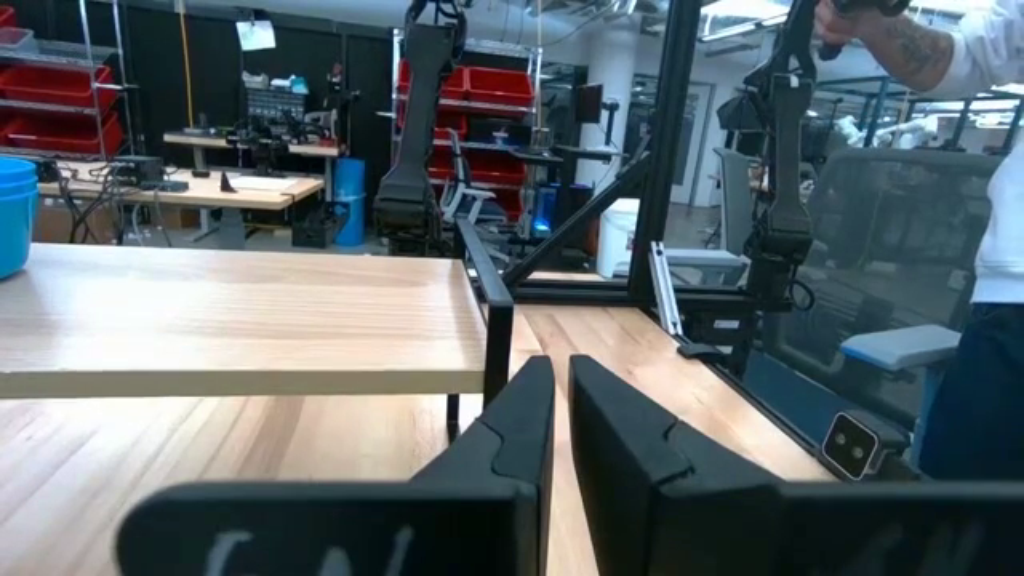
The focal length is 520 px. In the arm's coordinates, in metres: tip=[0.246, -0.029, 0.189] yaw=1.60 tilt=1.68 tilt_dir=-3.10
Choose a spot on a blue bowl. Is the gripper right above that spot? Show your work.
Blue bowl: pixel (16, 205)
Where the gripper would land: below the picture
Error right in the picture ≈ -0.282 m
Error up in the picture ≈ 0.176 m
Picture right, in the arm's axes = (cos(yaw), sin(yaw)) = (cos(1.60), sin(1.60)) = (-0.029, 1.000)
Picture up, in the arm's axes = (-sin(yaw), cos(yaw)) = (-1.000, -0.029)
Move = error right × picture right + error up × picture up = -0.282 × (-0.029, 1.000) + 0.176 × (-1.000, -0.029) = (-0.168, -0.287) m
New position = tip + move = (0.246, -0.029) + (-0.168, -0.287) = (0.078, -0.316) m
Length of the move = √((-0.168)² + (-0.287)²) = 0.333 m
Lined up (within 0.02 m)? 0.333 ≥ 0.02, so no
